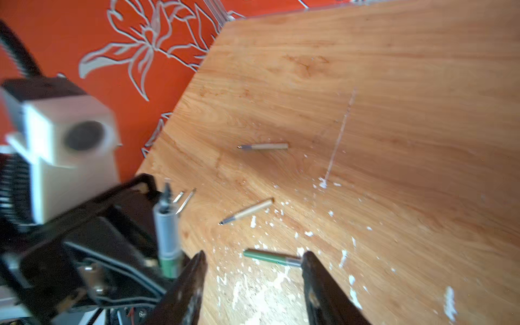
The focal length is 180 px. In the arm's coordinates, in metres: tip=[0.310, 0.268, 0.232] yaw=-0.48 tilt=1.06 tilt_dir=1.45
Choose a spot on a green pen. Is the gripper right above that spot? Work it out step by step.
Green pen: pixel (270, 257)
Where the gripper would land: (332, 259)
Gap right in the image ≈ -0.091 m
Gap up in the image ≈ 0.003 m
Image right, in the arm's axes = (cos(yaw), sin(yaw)) = (cos(-0.48), sin(-0.48)) = (0.887, -0.462)
Image up, in the arm's axes = (-sin(yaw), cos(yaw)) = (0.462, 0.887)
Move = gap right × image right + gap up × image up = -0.091 × (0.887, -0.462) + 0.003 × (0.462, 0.887) = (-0.079, 0.045) m
Goal = tip + move = (0.310, 0.268) + (-0.079, 0.045) = (0.231, 0.313) m
Distance to move = √((-0.079)² + 0.045²) = 0.091 m
Lined up (within 0.02 m)? 0.091 ≥ 0.02, so no
